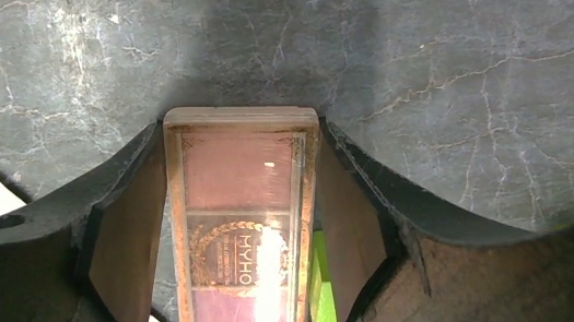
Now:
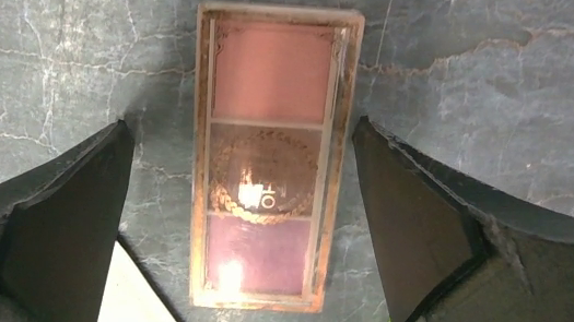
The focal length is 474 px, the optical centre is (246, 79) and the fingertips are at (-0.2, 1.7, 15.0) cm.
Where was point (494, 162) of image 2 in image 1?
[383, 48]
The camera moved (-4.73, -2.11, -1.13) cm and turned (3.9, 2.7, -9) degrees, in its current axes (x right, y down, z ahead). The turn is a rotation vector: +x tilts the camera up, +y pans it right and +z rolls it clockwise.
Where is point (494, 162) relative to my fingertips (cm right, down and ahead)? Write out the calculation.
Same point in image 1: (383, 48)
Lens distortion: small
Corrected for the turn = (383, 48) rotated by (-3.9, -2.7, 9) degrees = (360, 100)
Disparity in x = 360 - 494 = -134 px
Pixels from centre = 360 - 246 = 114 px
Depth = (focal length × move right - pixels from centre × move ahead) / disparity = (474 × (-4.73) - 114 × (-1.13)) / (-134) = (-2242.02 - (-128.82)) / (-134) = -2113.2 / (-134) = 15.8 cm
Right of the camera = (x - centre x) × depth / focal length = (494 - 246) × 15.8 / 474 = 8.3 cm
Down from the camera = (y - centre y) × depth / focal length = (162 - 79) × 15.8 / 474 = 2.8 cm
Offset = (right, down, depth) - fingertips = (8.3, 2.8, 15.8) - (-0.2, 1.7, 15.0) = (8.5, 1.1, 0.8) cm
Would closing now pinch that exact spot? no
